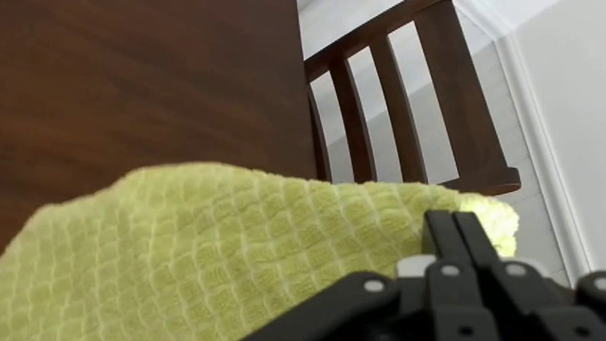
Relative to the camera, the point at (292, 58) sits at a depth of eighty-nine centimetres.
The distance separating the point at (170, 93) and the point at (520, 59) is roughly one hundred eight centimetres.
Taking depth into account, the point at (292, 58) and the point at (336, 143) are forty-six centimetres apart.
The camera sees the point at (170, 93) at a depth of sixty-seven centimetres.
